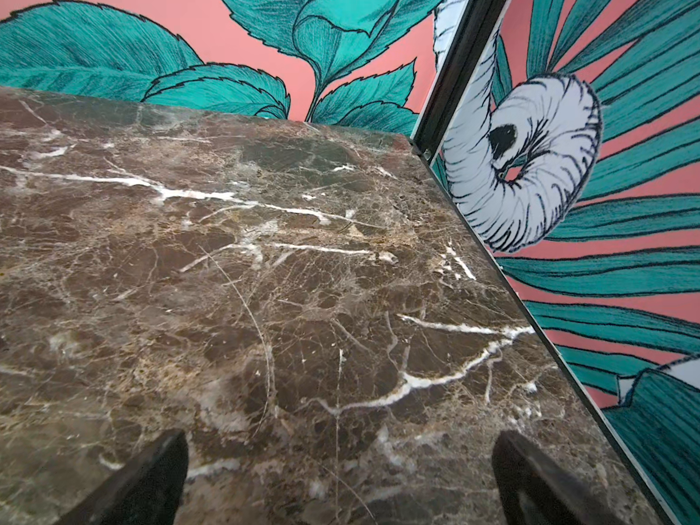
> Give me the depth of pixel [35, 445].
5.0 in
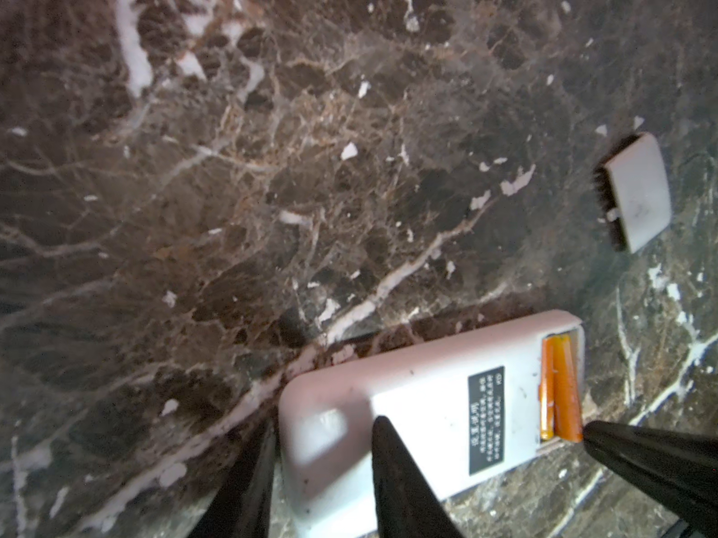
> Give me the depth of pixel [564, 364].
5.4 in
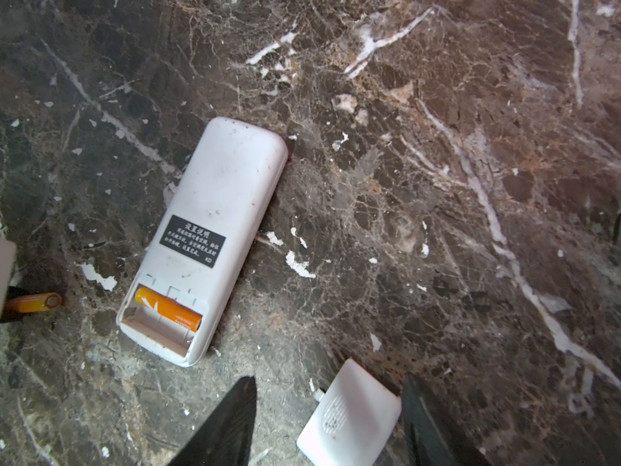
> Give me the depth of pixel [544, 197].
5.3 in
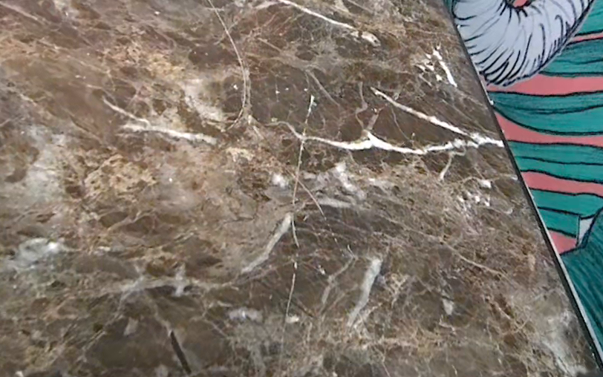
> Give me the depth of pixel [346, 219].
11.1 in
